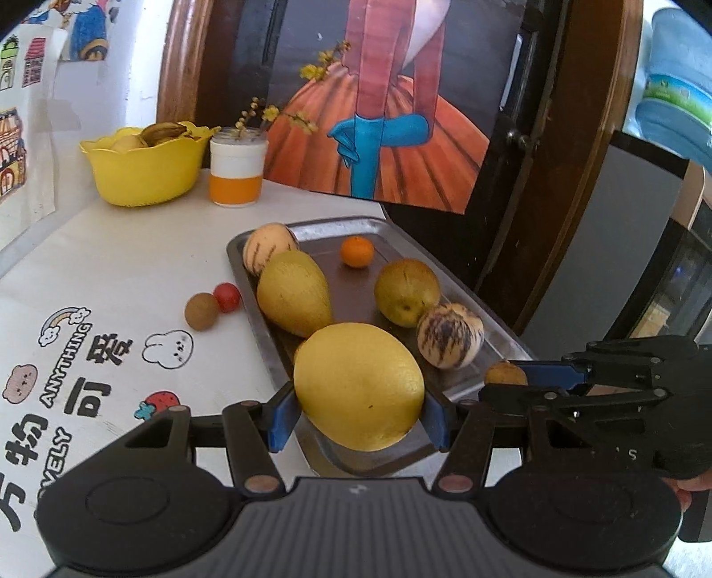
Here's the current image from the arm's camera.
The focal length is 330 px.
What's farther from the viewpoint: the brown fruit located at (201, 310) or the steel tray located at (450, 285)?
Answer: The steel tray.
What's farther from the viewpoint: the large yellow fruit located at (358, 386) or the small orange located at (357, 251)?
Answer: The small orange.
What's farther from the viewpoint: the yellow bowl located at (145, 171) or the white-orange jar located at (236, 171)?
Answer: The white-orange jar.
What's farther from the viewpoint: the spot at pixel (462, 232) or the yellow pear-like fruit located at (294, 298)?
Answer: The spot at pixel (462, 232).
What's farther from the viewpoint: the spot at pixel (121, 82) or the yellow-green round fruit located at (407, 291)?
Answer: The spot at pixel (121, 82).
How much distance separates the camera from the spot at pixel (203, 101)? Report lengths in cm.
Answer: 46.3 cm from the camera.
